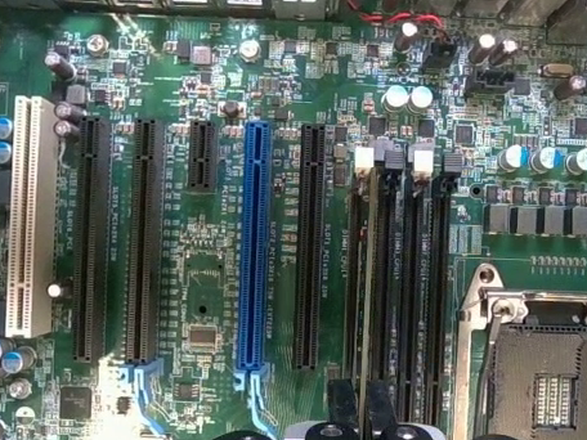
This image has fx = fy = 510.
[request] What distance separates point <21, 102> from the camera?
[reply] approximately 18.3 centimeters
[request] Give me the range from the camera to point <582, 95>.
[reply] approximately 19.2 centimeters
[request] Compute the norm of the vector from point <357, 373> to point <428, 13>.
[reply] approximately 13.7 centimeters
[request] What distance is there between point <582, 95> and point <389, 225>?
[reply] approximately 9.1 centimeters
